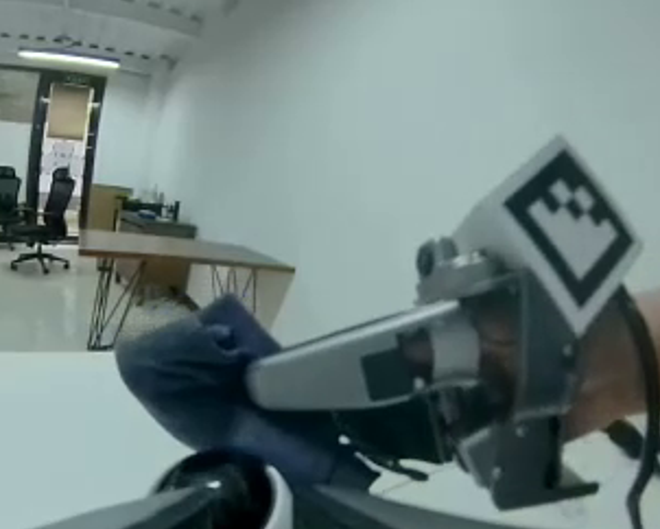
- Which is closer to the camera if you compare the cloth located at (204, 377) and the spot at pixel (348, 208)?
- The cloth located at (204, 377) is nearer.
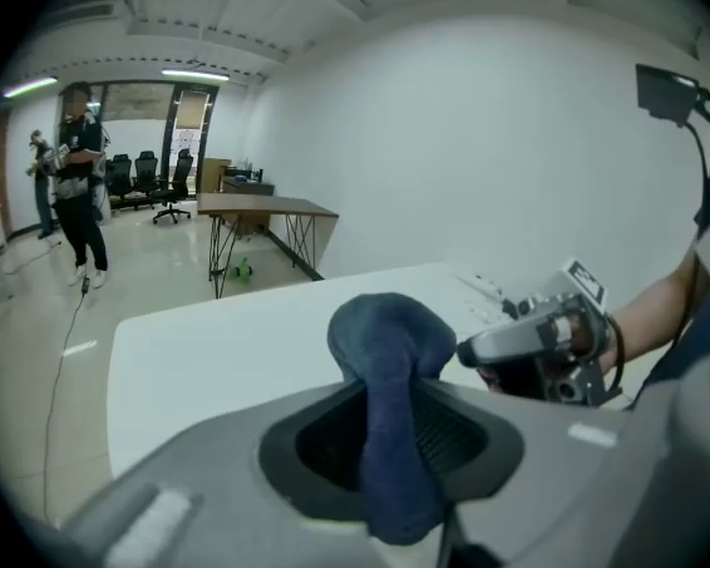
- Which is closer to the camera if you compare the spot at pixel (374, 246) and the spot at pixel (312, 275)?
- The spot at pixel (374, 246) is nearer.
